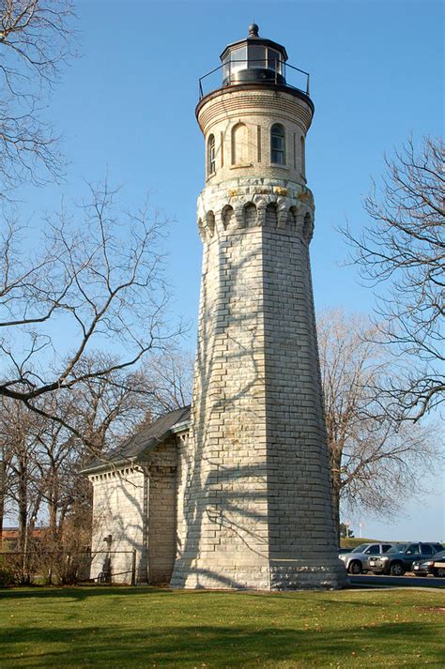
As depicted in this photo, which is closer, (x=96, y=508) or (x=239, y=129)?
(x=239, y=129)

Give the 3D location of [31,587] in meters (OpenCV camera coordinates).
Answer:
(-5.86, 7.78, 23.58)

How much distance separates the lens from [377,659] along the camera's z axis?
10250 millimetres

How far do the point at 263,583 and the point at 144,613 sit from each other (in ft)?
19.1

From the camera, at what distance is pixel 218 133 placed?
25.0 metres

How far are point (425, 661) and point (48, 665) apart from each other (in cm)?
488

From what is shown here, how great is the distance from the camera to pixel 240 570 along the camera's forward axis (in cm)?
2075

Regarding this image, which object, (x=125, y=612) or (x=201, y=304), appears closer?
(x=125, y=612)

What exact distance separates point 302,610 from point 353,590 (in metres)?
5.99

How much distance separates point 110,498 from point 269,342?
35.3 ft

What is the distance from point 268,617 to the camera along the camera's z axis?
1467 centimetres

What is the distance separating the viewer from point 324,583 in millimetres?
21172

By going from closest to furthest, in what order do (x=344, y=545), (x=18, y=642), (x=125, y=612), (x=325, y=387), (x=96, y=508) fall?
(x=18, y=642) < (x=125, y=612) < (x=96, y=508) < (x=325, y=387) < (x=344, y=545)

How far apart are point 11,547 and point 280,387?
1629cm

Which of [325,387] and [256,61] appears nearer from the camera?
[256,61]

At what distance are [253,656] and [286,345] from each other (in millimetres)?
12909

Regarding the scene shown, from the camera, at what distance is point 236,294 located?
2308cm

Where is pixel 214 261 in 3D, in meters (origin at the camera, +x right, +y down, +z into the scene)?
(-0.25, -2.28, 23.95)

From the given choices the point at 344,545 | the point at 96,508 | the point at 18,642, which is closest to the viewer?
the point at 18,642

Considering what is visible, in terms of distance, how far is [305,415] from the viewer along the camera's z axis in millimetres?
22266

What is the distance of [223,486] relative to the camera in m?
21.6

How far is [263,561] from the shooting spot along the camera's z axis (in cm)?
2070

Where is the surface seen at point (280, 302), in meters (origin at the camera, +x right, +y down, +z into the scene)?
(1.73, -0.95, 22.98)
